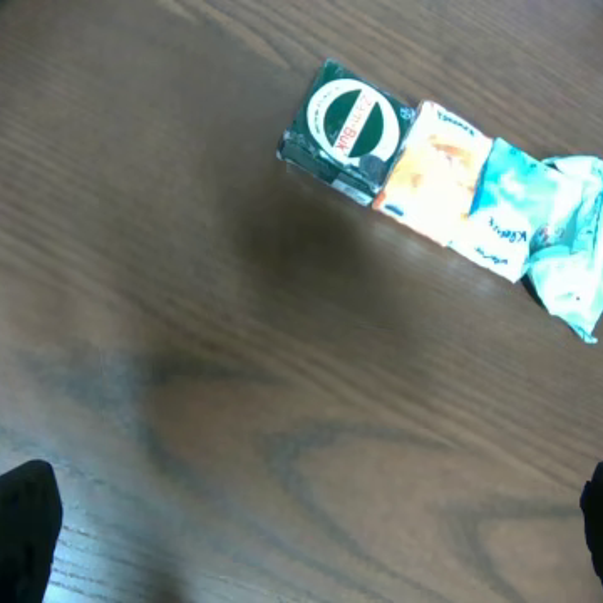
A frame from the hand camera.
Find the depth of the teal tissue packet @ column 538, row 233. 321 millimeters
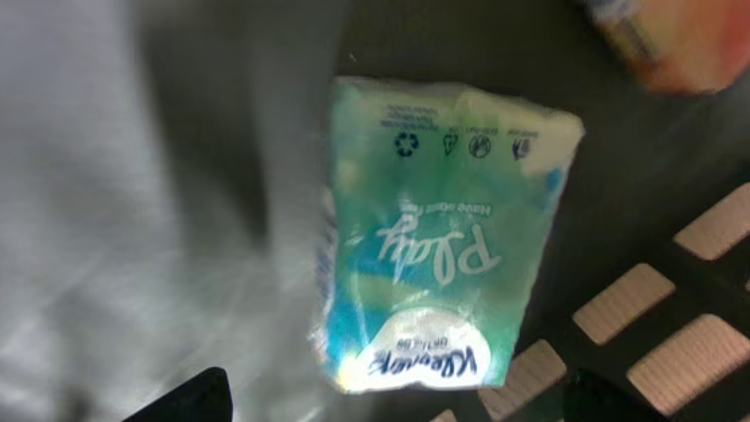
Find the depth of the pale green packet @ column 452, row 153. 86 millimeters
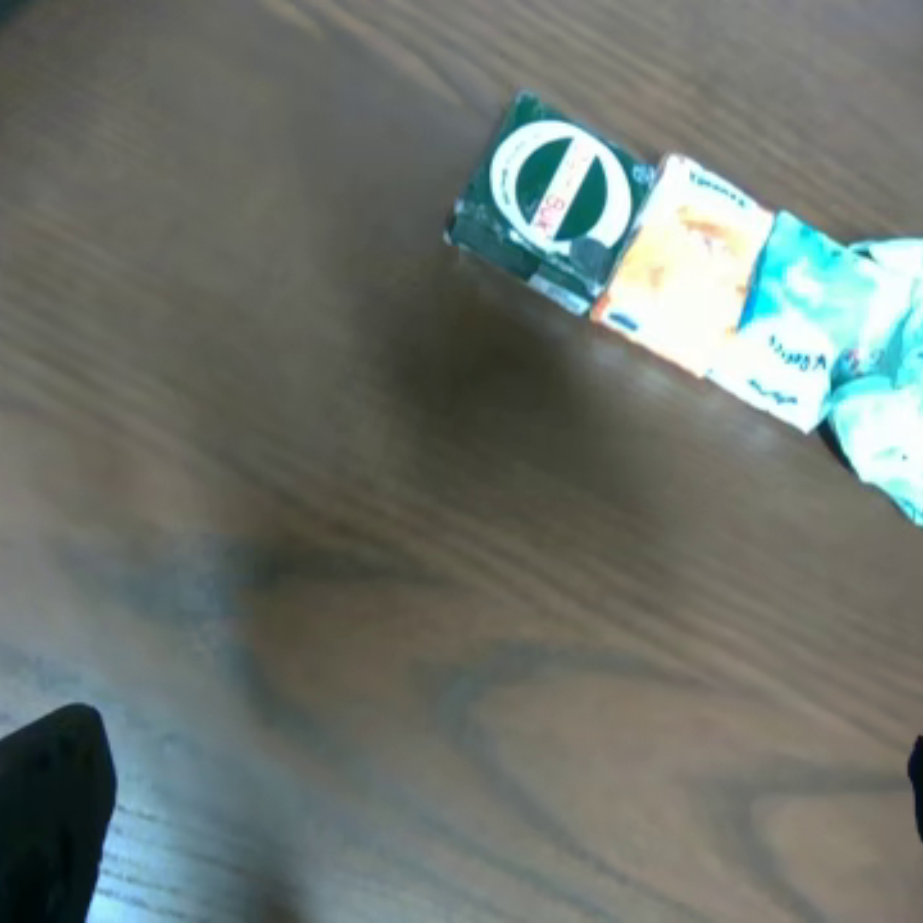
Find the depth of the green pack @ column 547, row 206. 305 millimeters
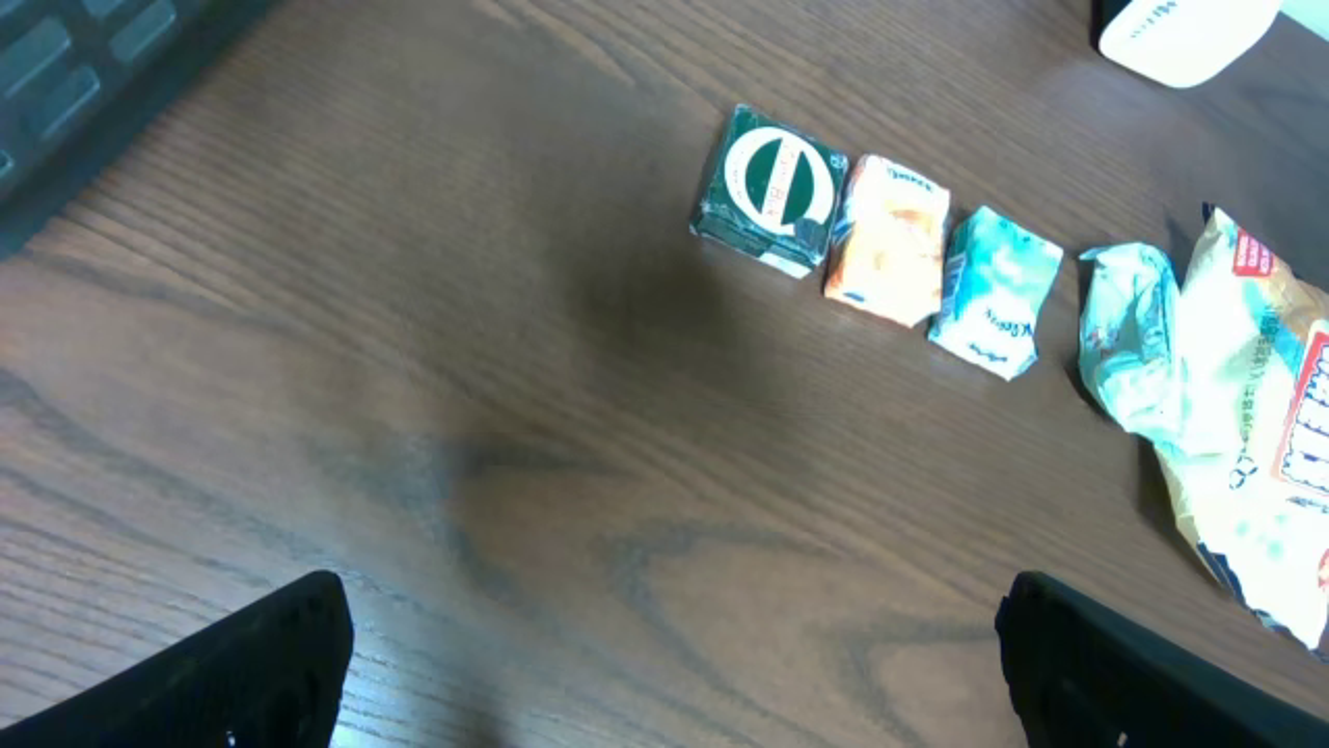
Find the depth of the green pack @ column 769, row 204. 308 millimeters
